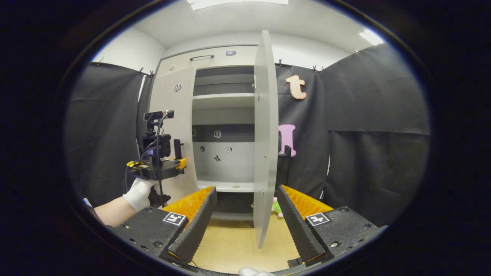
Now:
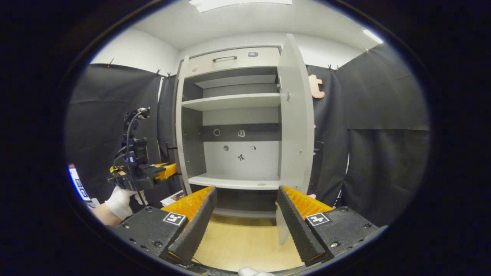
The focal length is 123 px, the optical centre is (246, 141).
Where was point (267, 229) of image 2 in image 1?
[245, 231]
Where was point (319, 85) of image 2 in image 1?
[301, 86]
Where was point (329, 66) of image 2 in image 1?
[313, 67]
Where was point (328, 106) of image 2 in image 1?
[310, 107]
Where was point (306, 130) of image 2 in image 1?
[269, 134]
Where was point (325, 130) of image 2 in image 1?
[305, 131]
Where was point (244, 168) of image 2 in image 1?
[219, 169]
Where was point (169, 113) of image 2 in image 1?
hidden
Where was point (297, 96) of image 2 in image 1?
[264, 96]
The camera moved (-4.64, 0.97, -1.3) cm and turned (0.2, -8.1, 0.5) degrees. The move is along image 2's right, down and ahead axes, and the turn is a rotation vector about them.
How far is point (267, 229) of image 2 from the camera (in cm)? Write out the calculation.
In image 1: (245, 231)
Lens distortion: too large to triangulate
Depth by eye ≈ 57.9 cm
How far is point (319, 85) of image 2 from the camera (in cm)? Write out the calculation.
In image 1: (301, 86)
Lens distortion: too large to triangulate
Depth by eye ≈ 92.5 cm
